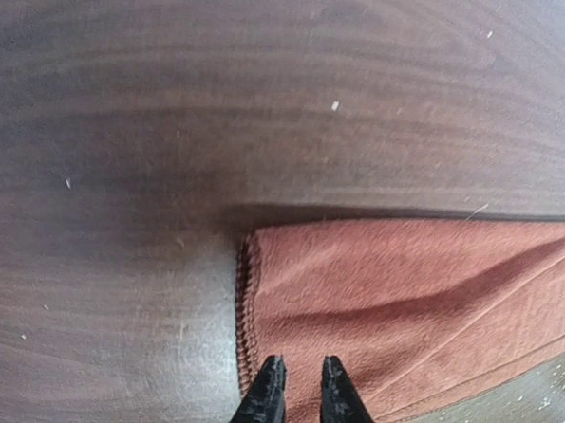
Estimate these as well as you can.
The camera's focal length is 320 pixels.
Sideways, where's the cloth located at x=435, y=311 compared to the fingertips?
3.2 inches to the right

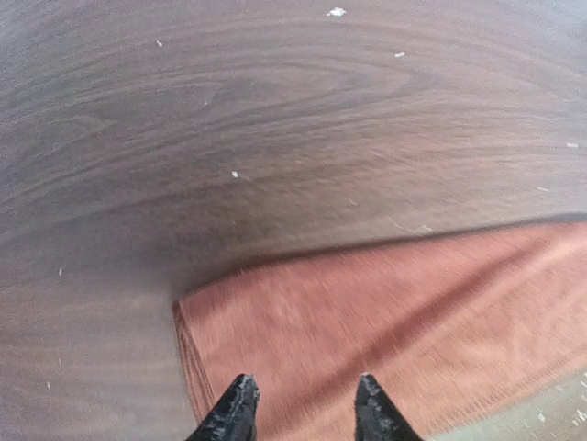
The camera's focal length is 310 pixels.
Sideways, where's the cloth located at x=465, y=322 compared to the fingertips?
4.4 inches to the right

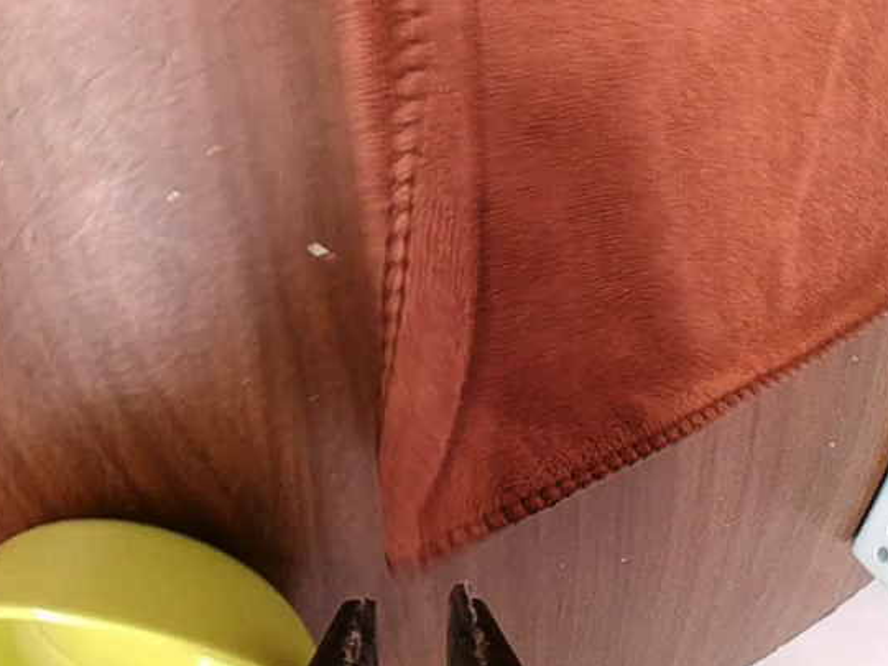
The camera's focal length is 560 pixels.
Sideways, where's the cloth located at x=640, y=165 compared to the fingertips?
2.1 inches to the right

